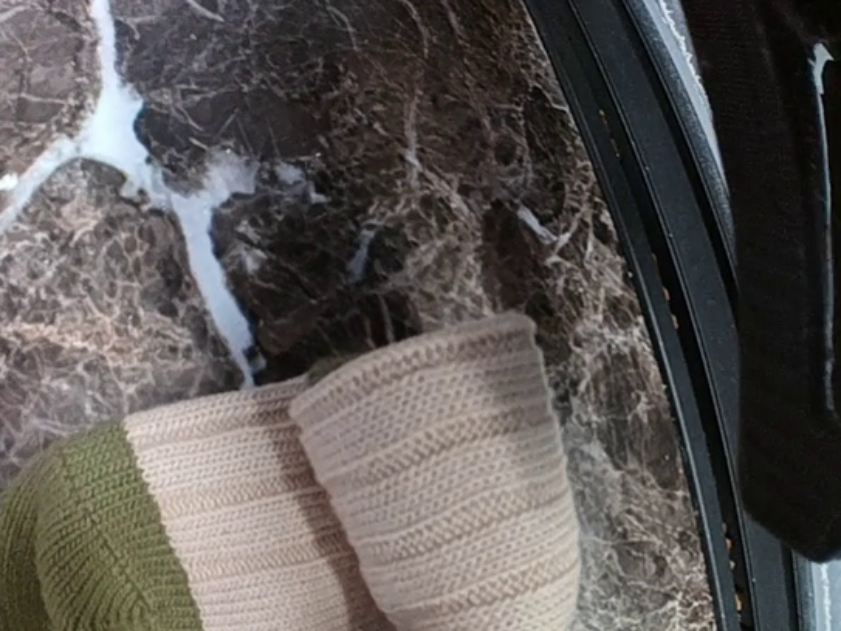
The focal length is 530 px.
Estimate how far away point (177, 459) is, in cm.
7.5
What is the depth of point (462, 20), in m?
0.119
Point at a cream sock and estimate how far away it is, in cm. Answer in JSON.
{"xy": [429, 434], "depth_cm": 7.1}
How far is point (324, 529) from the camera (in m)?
0.083
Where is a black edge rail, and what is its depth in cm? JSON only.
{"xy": [615, 73], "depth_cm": 14.4}
